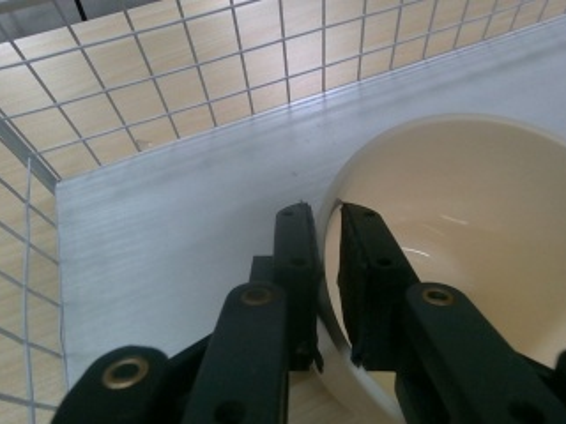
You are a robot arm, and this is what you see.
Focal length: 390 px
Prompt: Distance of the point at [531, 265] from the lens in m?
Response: About 0.159 metres.

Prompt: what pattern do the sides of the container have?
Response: a grid of thin wires

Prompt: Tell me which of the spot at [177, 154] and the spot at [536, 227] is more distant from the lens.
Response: My answer is the spot at [177, 154].

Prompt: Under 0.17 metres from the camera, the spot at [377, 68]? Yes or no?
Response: no

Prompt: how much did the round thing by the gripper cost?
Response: can't tell from the photo

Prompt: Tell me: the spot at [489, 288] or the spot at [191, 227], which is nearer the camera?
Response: the spot at [489, 288]

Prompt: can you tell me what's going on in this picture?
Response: a black gripper has its fingers on either side of the rim of a cream bowl-like object, with a wire-sided basket and a pale flat lining around it.

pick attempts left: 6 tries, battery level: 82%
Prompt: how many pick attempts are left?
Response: there are 6 tries left.

